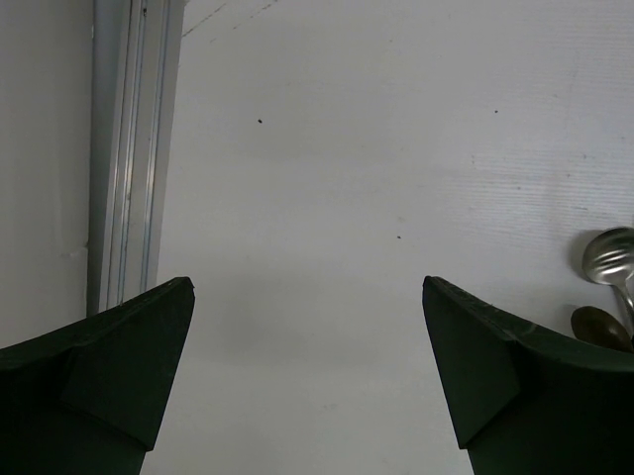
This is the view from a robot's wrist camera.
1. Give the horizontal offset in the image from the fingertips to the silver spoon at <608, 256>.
231 millimetres right
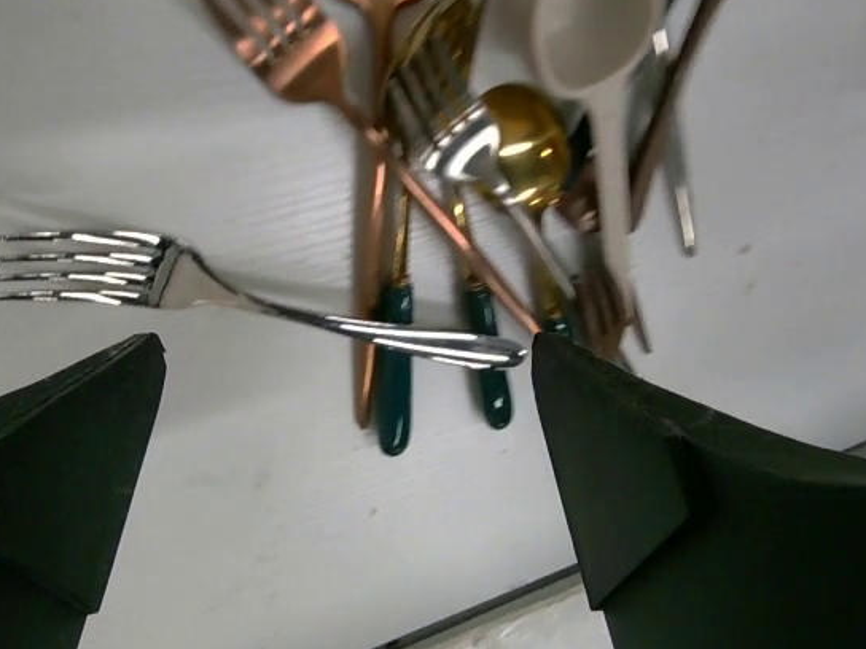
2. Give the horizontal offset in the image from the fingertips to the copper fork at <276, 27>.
19 millimetres left
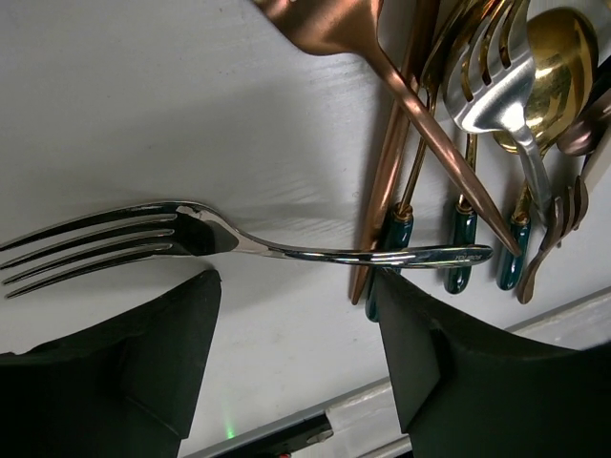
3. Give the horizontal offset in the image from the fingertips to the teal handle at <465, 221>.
77 millimetres right
